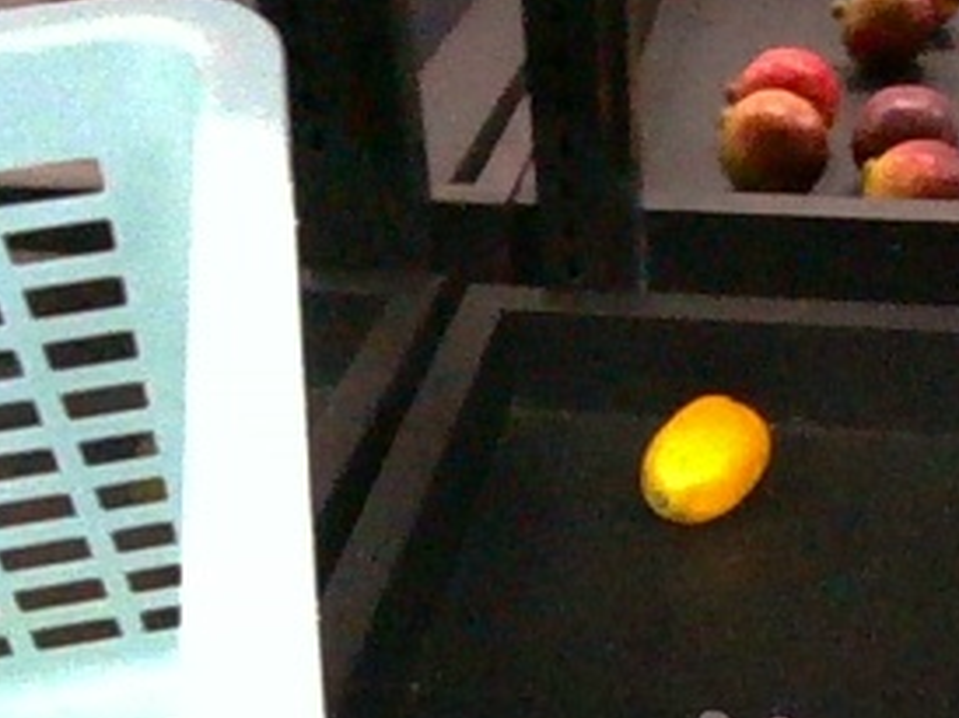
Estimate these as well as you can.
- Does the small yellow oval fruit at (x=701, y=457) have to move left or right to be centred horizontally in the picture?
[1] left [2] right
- [1] left
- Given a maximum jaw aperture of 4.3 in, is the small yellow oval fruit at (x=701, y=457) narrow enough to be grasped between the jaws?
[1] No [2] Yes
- [2] Yes
